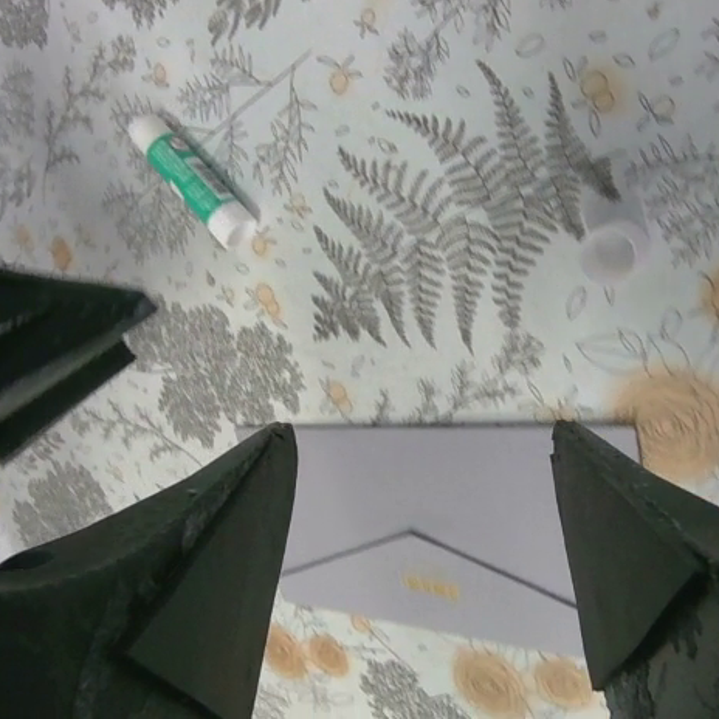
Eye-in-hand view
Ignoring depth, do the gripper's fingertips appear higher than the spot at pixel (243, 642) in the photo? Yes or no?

Yes

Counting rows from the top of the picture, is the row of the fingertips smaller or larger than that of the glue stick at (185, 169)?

Larger

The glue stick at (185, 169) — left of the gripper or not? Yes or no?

Yes

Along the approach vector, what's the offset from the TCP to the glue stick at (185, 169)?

18.9 centimeters

